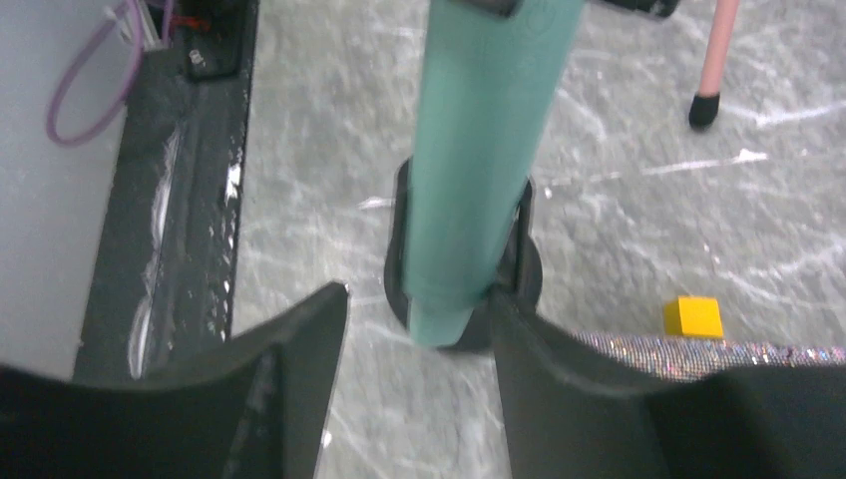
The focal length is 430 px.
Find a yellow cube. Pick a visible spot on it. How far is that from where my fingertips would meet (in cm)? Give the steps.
Where the fingertips would meet: at (414, 292), depth: about 14.9 cm
Yellow cube: at (691, 313), depth: about 27.8 cm
Ahead = object depth - fingertip depth = 27.8 - 14.9 = 12.9 cm
Right of the fingertips: about 17.5 cm
Down from the fingertips: about 3.1 cm
Distance = sqrt(ahead^2 + right^2 + down^2) = sqrt(12.9^2 + 17.5^2 + 3.1^2) = 22.0 cm
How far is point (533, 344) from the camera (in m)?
0.089
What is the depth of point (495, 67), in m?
0.085
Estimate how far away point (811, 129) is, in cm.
34.6
